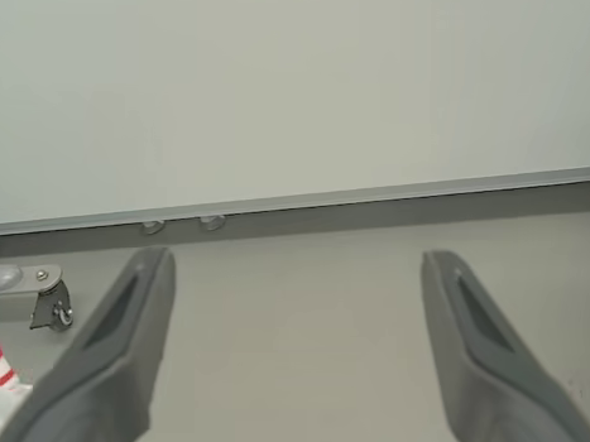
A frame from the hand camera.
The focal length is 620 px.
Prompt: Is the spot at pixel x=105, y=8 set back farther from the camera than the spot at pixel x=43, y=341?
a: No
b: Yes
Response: a: No

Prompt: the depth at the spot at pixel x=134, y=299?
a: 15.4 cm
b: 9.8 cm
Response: b: 9.8 cm

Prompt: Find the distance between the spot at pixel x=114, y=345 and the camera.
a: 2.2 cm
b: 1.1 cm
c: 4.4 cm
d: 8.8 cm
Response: d: 8.8 cm

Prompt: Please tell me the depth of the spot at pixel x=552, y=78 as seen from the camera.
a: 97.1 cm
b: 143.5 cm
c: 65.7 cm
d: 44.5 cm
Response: c: 65.7 cm

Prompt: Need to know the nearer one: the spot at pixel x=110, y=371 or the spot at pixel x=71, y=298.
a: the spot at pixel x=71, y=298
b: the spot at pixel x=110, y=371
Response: b: the spot at pixel x=110, y=371

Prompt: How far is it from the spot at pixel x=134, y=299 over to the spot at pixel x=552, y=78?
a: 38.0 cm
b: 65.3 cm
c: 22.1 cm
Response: b: 65.3 cm

